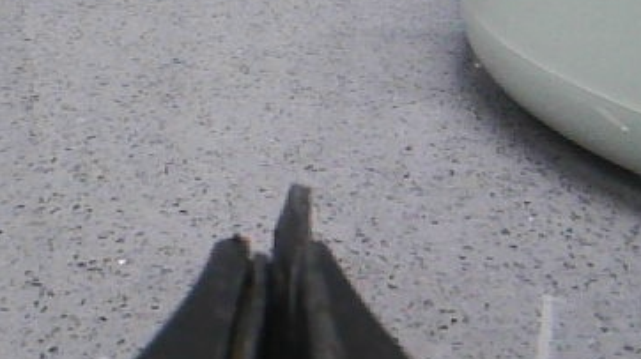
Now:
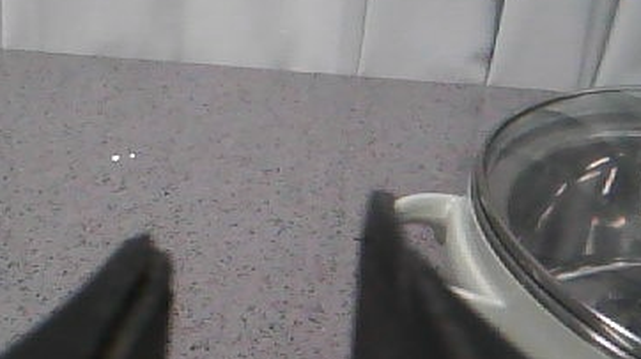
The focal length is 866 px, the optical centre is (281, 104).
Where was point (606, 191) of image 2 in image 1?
out of view
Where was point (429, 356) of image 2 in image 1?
on the gripper
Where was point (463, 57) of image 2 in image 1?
out of view
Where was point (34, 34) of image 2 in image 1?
out of view
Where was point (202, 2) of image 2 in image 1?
out of view
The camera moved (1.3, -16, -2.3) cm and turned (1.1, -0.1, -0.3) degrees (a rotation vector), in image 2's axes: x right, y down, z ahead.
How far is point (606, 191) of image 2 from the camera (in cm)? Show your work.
In image 1: out of view, so can't triangulate
Depth ≈ 42.7 cm
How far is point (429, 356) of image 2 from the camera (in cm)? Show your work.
In image 1: it moves with the camera, so can't triangulate
Depth ≈ 9.5 cm
